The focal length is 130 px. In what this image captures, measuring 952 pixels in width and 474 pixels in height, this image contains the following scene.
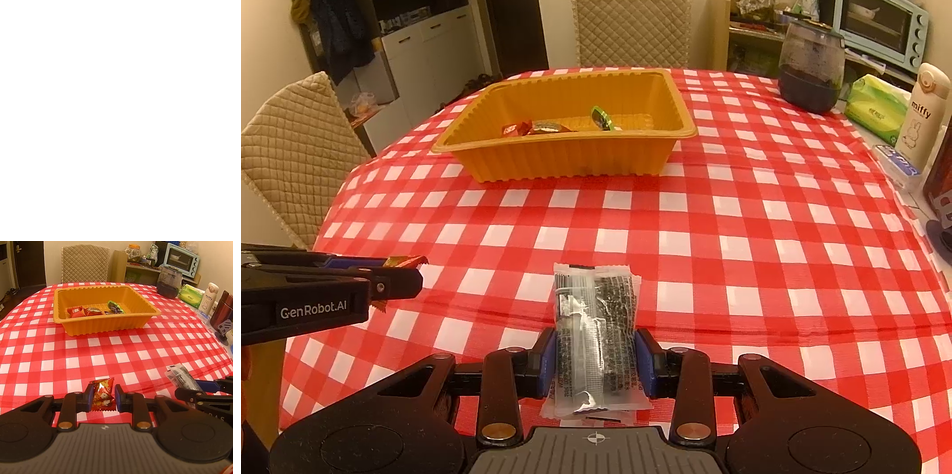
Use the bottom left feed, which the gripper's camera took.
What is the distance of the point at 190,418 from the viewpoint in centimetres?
6.1

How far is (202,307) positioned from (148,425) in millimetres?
721

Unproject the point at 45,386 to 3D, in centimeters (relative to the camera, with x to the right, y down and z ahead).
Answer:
(-13.4, 5.6, 22.3)

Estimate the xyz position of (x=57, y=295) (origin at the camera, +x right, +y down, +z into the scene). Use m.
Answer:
(-0.173, -0.185, 0.340)

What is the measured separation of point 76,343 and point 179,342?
0.973 feet

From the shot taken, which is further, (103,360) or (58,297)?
(58,297)

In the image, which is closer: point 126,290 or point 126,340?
point 126,340

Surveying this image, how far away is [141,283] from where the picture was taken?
1.401m

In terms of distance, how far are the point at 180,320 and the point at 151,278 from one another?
1.235 m

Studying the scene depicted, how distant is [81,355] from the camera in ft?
0.939

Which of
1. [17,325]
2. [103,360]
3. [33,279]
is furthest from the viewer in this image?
[33,279]

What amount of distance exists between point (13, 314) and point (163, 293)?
0.692m

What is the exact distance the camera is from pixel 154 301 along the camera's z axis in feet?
1.795

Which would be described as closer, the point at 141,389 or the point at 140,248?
the point at 141,389

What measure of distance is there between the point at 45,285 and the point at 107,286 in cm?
281.3

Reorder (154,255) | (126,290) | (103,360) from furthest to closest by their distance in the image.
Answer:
(154,255), (126,290), (103,360)

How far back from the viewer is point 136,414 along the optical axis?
73 millimetres

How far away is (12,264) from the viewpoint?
5.498 feet

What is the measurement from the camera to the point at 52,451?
0.040 meters

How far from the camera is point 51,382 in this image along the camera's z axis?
0.761 feet

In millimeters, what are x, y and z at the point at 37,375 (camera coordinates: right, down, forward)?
(-159, 37, 236)

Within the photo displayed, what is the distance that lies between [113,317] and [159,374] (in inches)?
6.36

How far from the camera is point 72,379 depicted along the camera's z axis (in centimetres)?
24.5
